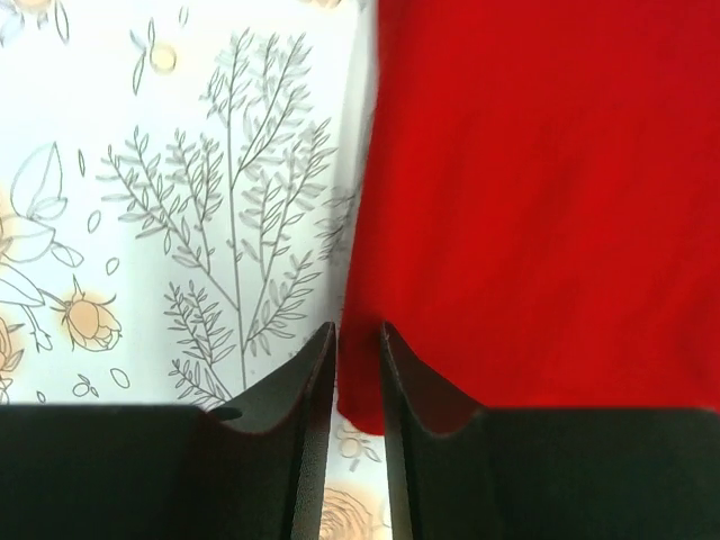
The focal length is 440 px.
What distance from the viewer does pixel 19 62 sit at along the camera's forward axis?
13.5 centimetres

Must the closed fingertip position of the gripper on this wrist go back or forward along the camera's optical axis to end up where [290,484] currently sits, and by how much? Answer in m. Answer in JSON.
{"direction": "back", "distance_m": 0.082}

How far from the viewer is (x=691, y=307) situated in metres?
0.158

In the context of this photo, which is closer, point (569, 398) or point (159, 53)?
point (159, 53)

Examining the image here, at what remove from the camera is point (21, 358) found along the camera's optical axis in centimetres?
14.9

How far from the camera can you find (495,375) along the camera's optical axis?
0.159 meters

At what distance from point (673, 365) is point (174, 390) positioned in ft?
0.594

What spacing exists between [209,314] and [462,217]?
9.3cm

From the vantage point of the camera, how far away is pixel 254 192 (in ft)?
0.487

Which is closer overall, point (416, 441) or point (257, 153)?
point (416, 441)

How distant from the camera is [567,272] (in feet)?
0.508

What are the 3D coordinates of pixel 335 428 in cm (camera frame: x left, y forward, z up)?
(0.9, 16.5, -5.7)

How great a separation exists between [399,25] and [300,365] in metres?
0.110

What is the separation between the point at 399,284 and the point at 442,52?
0.250ft

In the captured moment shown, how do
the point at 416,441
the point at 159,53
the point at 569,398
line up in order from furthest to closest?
the point at 569,398 > the point at 159,53 > the point at 416,441

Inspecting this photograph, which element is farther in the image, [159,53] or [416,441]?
[159,53]

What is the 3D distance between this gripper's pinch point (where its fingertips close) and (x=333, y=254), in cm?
2.8

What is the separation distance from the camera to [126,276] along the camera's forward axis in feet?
0.486

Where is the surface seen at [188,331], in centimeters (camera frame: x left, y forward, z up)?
(6.0, 15.3, -2.0)

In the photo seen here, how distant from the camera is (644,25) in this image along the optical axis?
0.474 feet

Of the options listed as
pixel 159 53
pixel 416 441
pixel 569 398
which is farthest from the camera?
pixel 569 398

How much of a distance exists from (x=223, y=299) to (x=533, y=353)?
11.2cm

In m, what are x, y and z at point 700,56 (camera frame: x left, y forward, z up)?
(-0.114, 0.147, 0.073)

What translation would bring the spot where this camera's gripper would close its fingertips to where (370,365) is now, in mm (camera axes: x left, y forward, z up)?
(-5, 8, -13)

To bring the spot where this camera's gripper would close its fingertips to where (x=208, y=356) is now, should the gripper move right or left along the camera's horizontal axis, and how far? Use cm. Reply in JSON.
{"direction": "left", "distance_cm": 5.2}

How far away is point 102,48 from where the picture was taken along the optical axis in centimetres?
13.7

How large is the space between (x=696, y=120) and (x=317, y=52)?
13.1 cm
